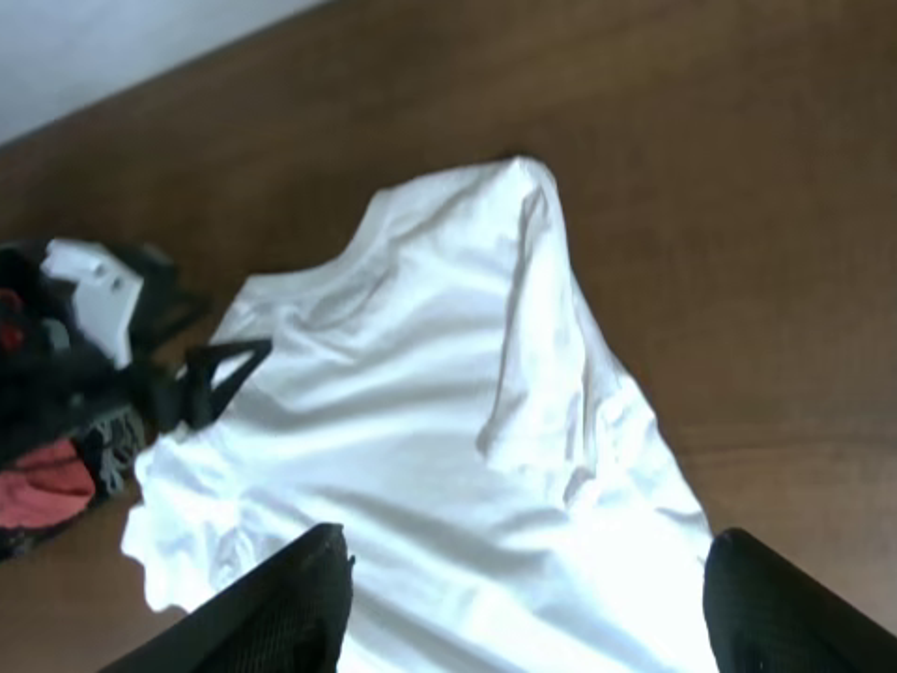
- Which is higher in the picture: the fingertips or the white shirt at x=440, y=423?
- The white shirt at x=440, y=423 is higher in the picture.
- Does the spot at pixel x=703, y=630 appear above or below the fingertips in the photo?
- In the photo, the spot at pixel x=703, y=630 is below the fingertips.
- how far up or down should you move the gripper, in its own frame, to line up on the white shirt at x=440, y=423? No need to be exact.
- Move the gripper 19 cm down.
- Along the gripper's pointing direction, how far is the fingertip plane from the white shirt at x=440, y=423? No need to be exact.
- The white shirt at x=440, y=423: 33 cm.
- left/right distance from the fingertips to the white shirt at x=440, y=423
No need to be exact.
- Looks like 7 cm left.
